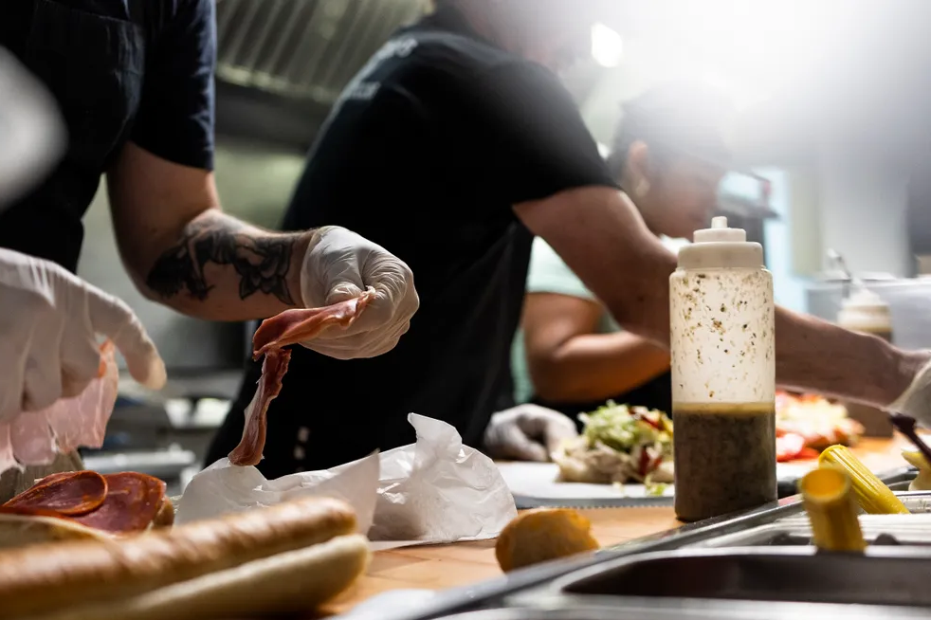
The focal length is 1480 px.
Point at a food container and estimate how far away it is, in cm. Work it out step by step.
Position in the image: (722, 374)
Edge pixels: (721, 218), (722, 514)
Apparent size = sqrt((722 - 721)**2 + (514 - 218)**2) = 296 px
Actual size ~ 21.5 cm
Depth = focal length * actual size / apparent size = 1480 * 21.5 / 296 = 107.5 cm
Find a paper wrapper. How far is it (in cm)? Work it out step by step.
Position in the image: (379, 491)
Edge pixels: (186, 491), (506, 491)
Apparent size = 506 - 186 = 320 px
Actual size ~ 22.1 cm
Depth = focal length * actual size / apparent size = 1480 * 22.1 / 320 = 102.2 cm
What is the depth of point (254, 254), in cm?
137.4
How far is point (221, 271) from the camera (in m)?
1.42
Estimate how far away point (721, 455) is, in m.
1.06
